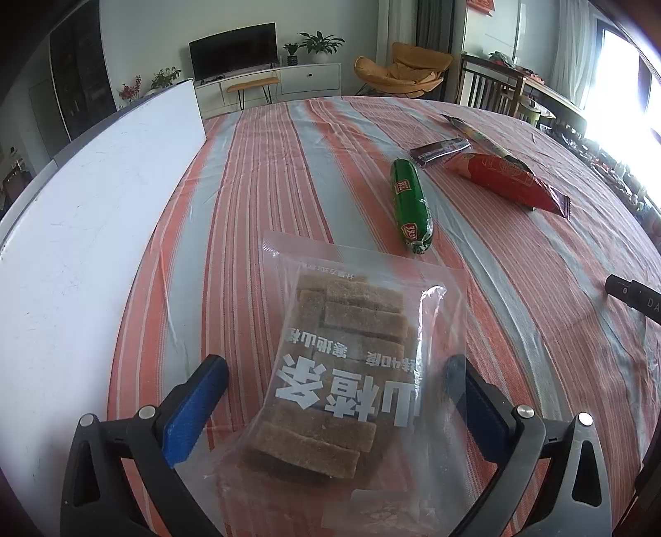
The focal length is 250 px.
Operator: At what distance from the camera does the spot at (260, 433) appear? Tell me briefly.
Robot: 0.069 m.
Operator: Estimate the distance between the camera and the spot at (140, 321). Tell me briefly.
Robot: I'd say 0.125 m.
Operator: What is the distance between the camera and the spot at (515, 394)? Tell me briefly.
Robot: About 0.099 m from the camera.
Operator: How far does the spot at (226, 244) lie from the point of view of this shot? Tell me briefly.
Robot: I'd estimate 0.162 m.
Operator: Distance from camera: which is greater, the spot at (366, 331) or the spot at (524, 322)? Tell me briefly.
Robot: It would be the spot at (524, 322).
Operator: Distance, the spot at (524, 322) to the spot at (140, 321)? Tell me briefly.
Robot: Approximately 0.240 m.
Operator: What's the range from the camera to the spot at (316, 116)? Tell me briefly.
Robot: Its depth is about 0.318 m.
Operator: The spot at (226, 244) to the spot at (316, 116), how far? Tell me briefly.
Robot: roughly 0.275 m
